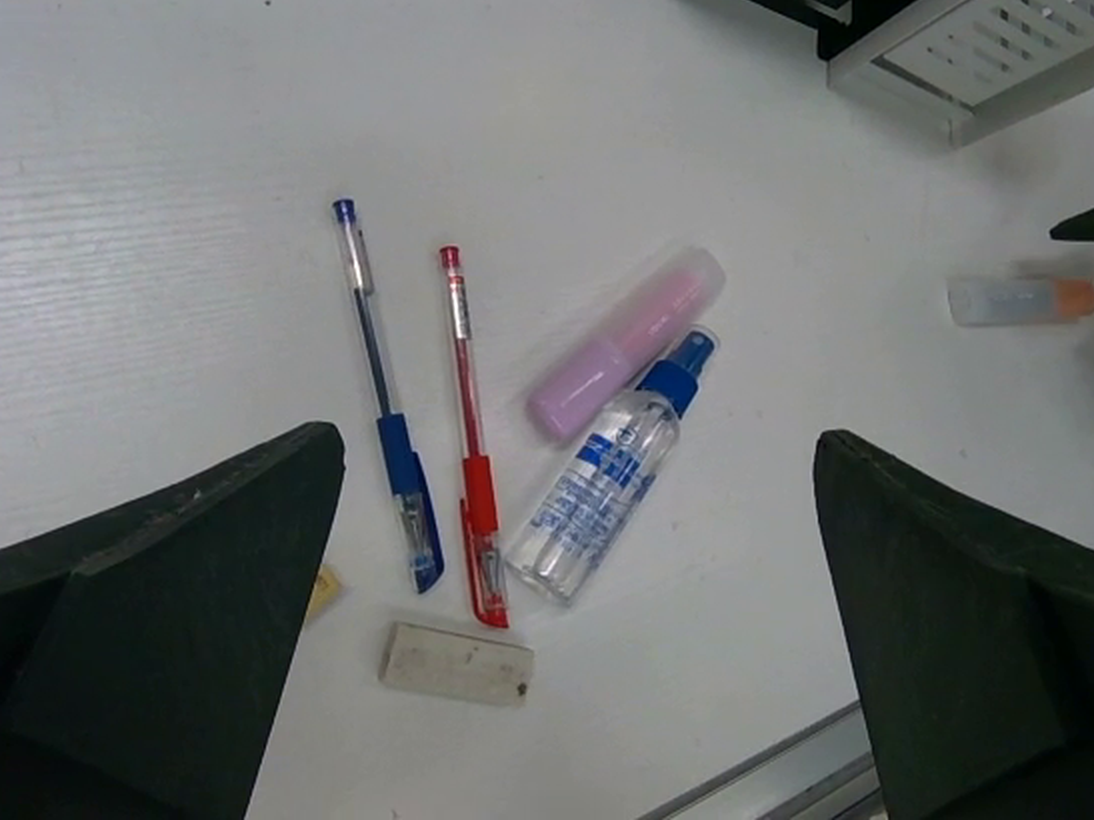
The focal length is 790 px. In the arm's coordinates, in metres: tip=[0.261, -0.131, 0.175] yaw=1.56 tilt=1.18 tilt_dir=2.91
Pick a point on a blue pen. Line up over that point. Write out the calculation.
Blue pen: at (403, 465)
Spot straight below the gripper: (387, 489)
Offset right in the picture ≈ 0.004 m
Offset up in the picture ≈ 0.009 m
Picture right, in the arm's axes = (cos(yaw), sin(yaw)) = (cos(1.56), sin(1.56)) = (0.011, 1.000)
Picture up, in the arm's axes = (-sin(yaw), cos(yaw)) = (-1.000, 0.011)
Move = offset right × picture right + offset up × picture up = 0.004 × (0.011, 1.000) + 0.009 × (-1.000, 0.011) = (-0.009, 0.004) m
New position = tip + move = (0.261, -0.131) + (-0.009, 0.004) = (0.252, -0.127) m
Length of the move = √((-0.009)² + 0.004²) = 0.010 m
Lined up before the move (within 0.02 m)? 0.010 < 0.02, so yes
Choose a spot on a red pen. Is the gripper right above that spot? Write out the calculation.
Red pen: at (479, 515)
Spot straight below the gripper: (387, 489)
Offset right in the picture ≈ 0.034 m
Offset up in the picture ≈ -0.008 m
Picture right, in the arm's axes = (cos(yaw), sin(yaw)) = (cos(1.56), sin(1.56)) = (0.011, 1.000)
Picture up, in the arm's axes = (-sin(yaw), cos(yaw)) = (-1.000, 0.011)
Move = offset right × picture right + offset up × picture up = 0.034 × (0.011, 1.000) + (-0.008) × (-1.000, 0.011) = (0.008, 0.034) m
New position = tip + move = (0.261, -0.131) + (0.008, 0.034) = (0.269, -0.097) m
Length of the move = √(0.008² + 0.034²) = 0.035 m
Lined up (within 0.02 m)? 0.035 ≥ 0.02, so no
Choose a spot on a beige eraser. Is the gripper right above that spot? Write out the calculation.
Beige eraser: at (431, 661)
Spot straight below the gripper: (387, 489)
Offset right in the picture ≈ 0.019 m
Offset up in the picture ≈ -0.059 m
Picture right, in the arm's axes = (cos(yaw), sin(yaw)) = (cos(1.56), sin(1.56)) = (0.011, 1.000)
Picture up, in the arm's axes = (-sin(yaw), cos(yaw)) = (-1.000, 0.011)
Move = offset right × picture right + offset up × picture up = 0.019 × (0.011, 1.000) + (-0.059) × (-1.000, 0.011) = (0.059, 0.018) m
New position = tip + move = (0.261, -0.131) + (0.059, 0.018) = (0.320, -0.113) m
Length of the move = √(0.059² + 0.018²) = 0.062 m
Lined up (within 0.02 m)? 0.062 ≥ 0.02, so no
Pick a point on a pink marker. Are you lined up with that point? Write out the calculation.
Pink marker: at (675, 299)
Spot straight below the gripper: (387, 489)
Offset right in the picture ≈ 0.116 m
Offset up in the picture ≈ 0.087 m
Picture right, in the arm's axes = (cos(yaw), sin(yaw)) = (cos(1.56), sin(1.56)) = (0.011, 1.000)
Picture up, in the arm's axes = (-sin(yaw), cos(yaw)) = (-1.000, 0.011)
Move = offset right × picture right + offset up × picture up = 0.116 × (0.011, 1.000) + 0.087 × (-1.000, 0.011) = (-0.086, 0.117) m
New position = tip + move = (0.261, -0.131) + (-0.086, 0.117) = (0.175, -0.014) m
Length of the move = √((-0.086)² + 0.117²) = 0.145 m
Lined up (within 0.02 m)? 0.145 ≥ 0.02, so no
